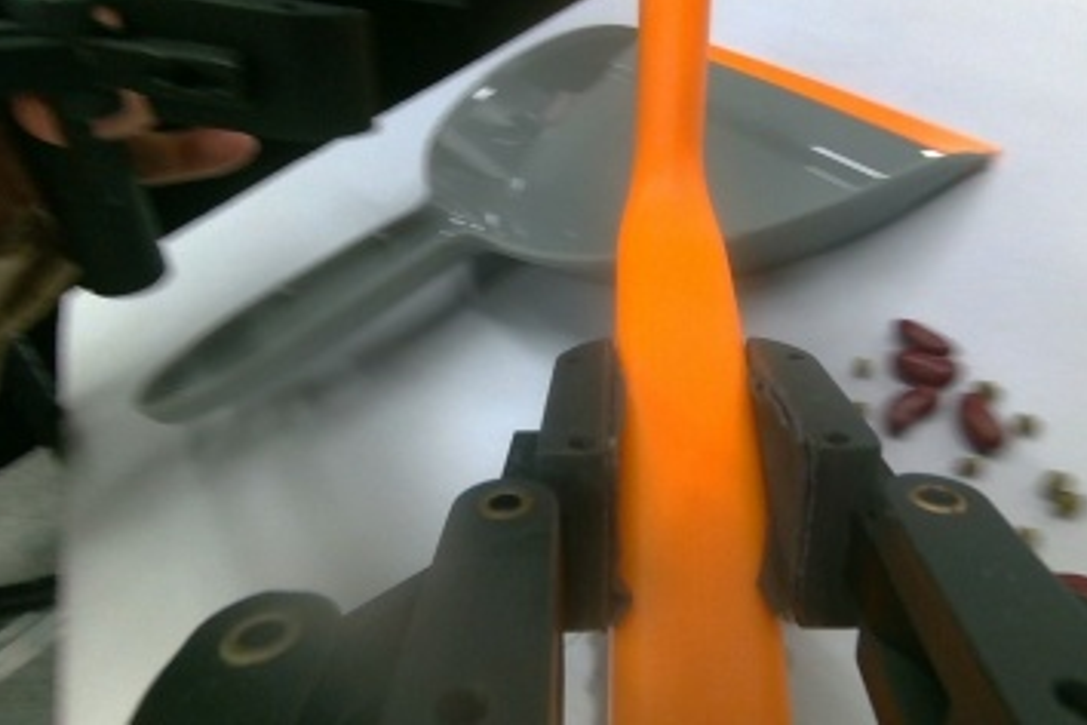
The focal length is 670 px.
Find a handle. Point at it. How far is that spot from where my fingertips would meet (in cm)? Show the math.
Where the fingertips would meet: at (671, 394), depth ≈ 11.2 cm
Handle: at (323, 305), depth ≈ 19.8 cm
Forward = object depth - fingertip depth = 19.8 - 11.2 = 8.6 cm
Right of the fingertips ≈ -9.6 cm
Down from the fingertips ≈ -2.1 cm
Straight-line distance = sqrt(forward^2 + right^2 + down^2) = sqrt(8.6^2 + (-9.6)^2 + (-2.1)^2) = 13.1 cm
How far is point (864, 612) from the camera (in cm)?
7.2
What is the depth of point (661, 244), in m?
0.101
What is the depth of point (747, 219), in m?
0.220
